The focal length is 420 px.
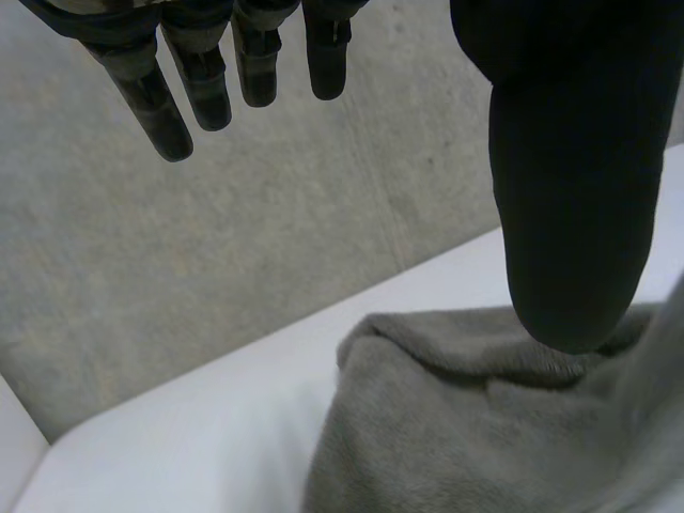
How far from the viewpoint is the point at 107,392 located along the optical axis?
580mm

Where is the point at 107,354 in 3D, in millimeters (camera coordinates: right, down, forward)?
(-323, 129, 571)

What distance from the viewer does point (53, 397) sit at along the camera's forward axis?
56.1 centimetres

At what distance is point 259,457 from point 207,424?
108mm

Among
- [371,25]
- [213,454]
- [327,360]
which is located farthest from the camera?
[371,25]

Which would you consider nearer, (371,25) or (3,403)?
(3,403)

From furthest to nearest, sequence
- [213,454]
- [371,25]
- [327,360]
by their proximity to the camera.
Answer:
[371,25]
[327,360]
[213,454]

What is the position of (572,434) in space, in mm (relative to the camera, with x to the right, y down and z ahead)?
(158, 121, 287)

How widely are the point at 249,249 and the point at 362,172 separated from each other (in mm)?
205

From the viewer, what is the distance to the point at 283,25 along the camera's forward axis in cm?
56.5

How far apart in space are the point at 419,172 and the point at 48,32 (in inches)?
20.28

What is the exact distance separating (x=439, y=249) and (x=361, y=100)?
0.268 m

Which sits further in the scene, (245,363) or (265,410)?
(245,363)

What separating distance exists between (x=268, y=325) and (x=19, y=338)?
32.0 centimetres

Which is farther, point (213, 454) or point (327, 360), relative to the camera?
point (327, 360)

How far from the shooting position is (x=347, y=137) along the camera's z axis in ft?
2.035

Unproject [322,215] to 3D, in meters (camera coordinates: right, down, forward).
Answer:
(-0.031, -0.067, 0.630)

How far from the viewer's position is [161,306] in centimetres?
58.2

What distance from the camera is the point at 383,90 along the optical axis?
0.624 metres

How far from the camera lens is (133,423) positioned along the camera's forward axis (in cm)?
52.1

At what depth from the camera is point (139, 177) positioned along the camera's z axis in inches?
21.43

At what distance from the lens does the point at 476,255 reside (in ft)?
2.107

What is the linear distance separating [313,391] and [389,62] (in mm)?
477
